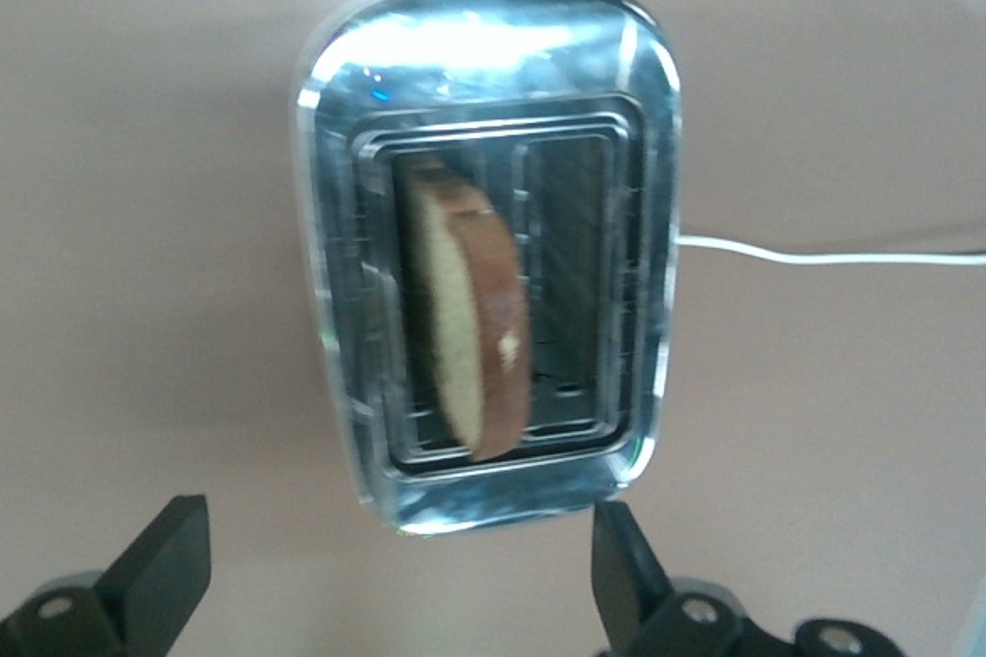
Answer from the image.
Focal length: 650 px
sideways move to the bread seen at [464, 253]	right by 1.6 cm
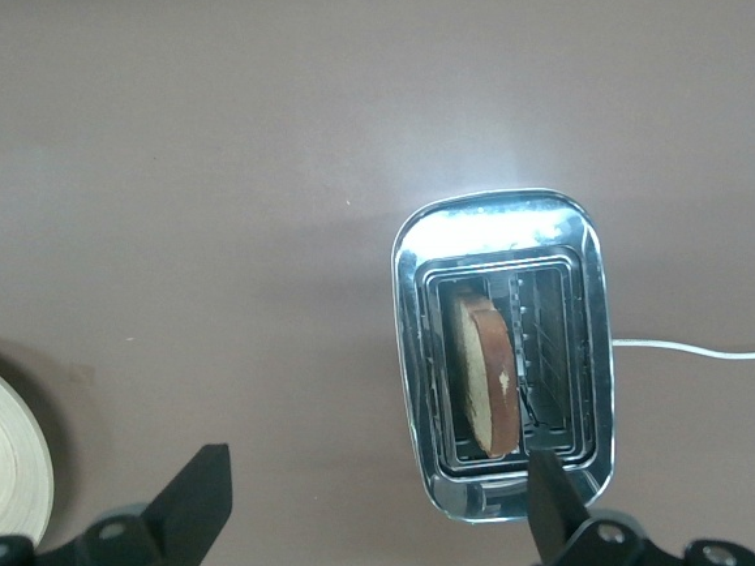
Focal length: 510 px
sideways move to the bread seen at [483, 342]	right by 5.4 cm
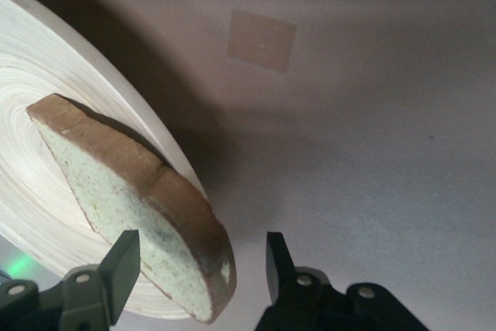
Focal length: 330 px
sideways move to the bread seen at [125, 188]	left by 3.7 cm
